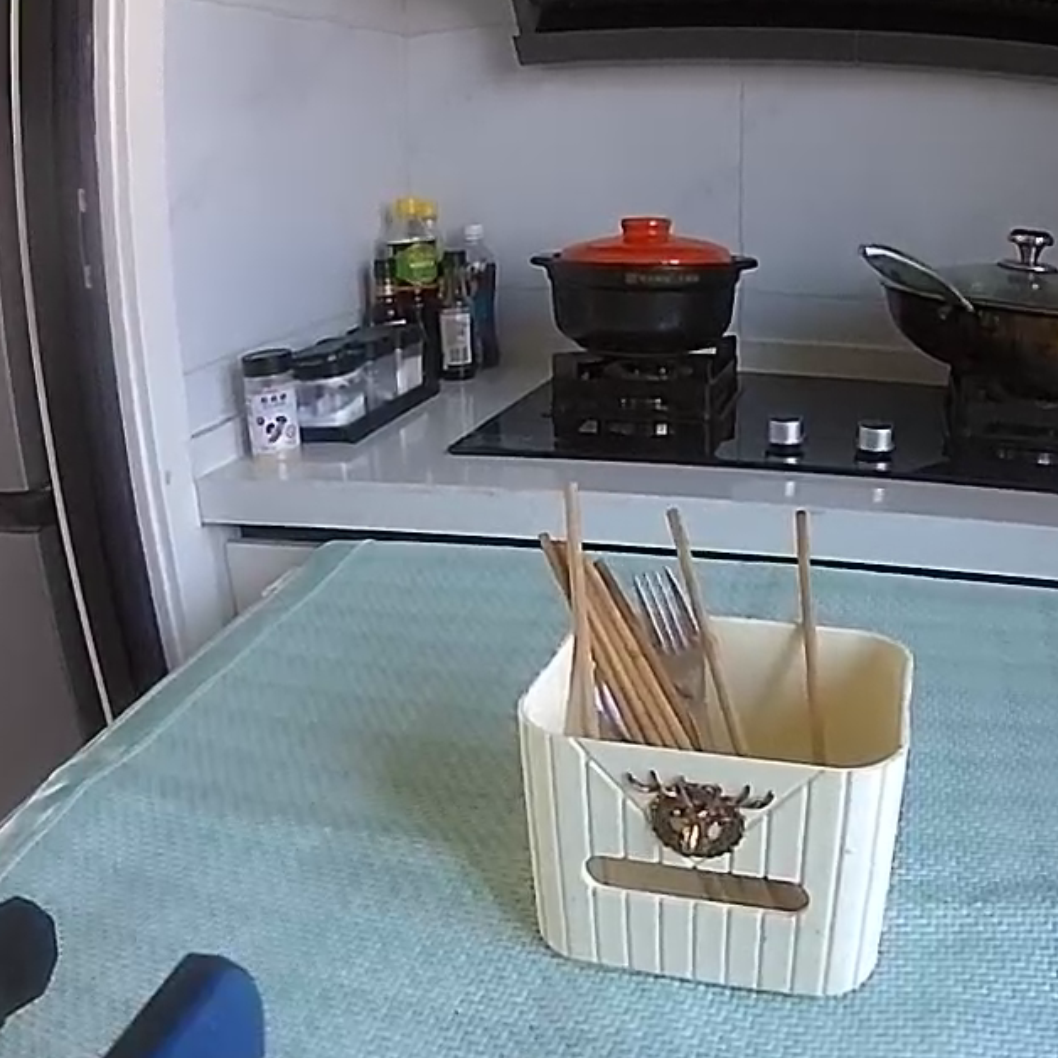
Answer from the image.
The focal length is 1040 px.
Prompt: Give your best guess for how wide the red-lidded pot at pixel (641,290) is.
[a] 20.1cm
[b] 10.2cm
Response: a

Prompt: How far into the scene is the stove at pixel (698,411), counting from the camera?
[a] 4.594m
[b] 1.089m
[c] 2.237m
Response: b

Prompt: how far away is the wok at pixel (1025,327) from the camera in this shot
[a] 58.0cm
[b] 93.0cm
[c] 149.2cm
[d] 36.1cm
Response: b

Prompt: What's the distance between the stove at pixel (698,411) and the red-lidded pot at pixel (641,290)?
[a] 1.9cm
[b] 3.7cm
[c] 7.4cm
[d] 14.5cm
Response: d

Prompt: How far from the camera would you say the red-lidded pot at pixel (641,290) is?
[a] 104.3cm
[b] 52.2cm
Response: a

